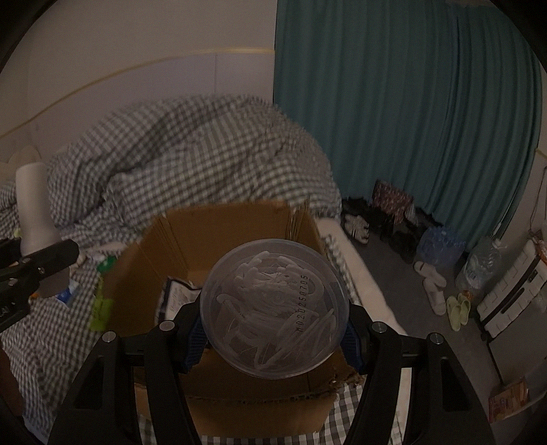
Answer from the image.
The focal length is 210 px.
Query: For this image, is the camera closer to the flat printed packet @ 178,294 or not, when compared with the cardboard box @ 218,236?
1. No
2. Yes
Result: 2.
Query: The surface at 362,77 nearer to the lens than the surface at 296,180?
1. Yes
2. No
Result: 2.
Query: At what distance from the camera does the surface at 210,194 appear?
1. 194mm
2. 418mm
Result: 2.
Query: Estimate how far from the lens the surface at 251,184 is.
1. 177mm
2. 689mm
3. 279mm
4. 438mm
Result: 4.
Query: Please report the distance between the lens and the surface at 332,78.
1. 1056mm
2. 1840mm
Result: 1.
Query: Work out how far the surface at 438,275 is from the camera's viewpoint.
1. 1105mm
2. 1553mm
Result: 1.
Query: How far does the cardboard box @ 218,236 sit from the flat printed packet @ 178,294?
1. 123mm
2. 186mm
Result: 1.
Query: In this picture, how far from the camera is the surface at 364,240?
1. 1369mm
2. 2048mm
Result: 1.
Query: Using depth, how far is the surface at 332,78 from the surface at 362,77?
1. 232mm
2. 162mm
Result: 1.
